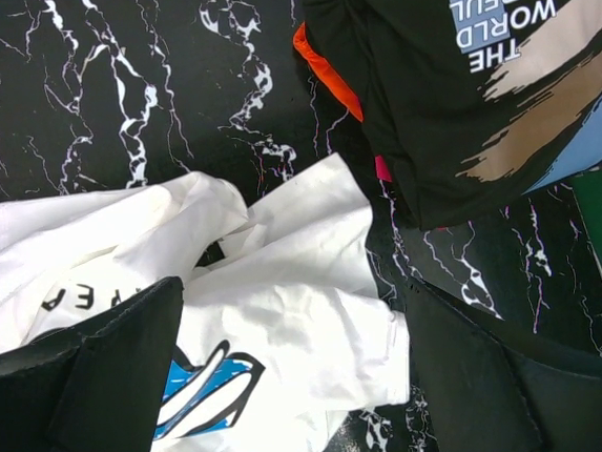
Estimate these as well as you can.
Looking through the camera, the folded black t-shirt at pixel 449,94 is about 28.9 cm away.
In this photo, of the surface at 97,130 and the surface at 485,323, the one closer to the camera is the surface at 485,323.
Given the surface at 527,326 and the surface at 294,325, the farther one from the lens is the surface at 527,326.
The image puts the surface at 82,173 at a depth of 37.8 cm.
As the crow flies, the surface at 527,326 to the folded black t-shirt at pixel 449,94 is 24.6 cm.
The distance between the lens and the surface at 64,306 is 33.7 cm.
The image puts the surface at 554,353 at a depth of 8.0 cm.
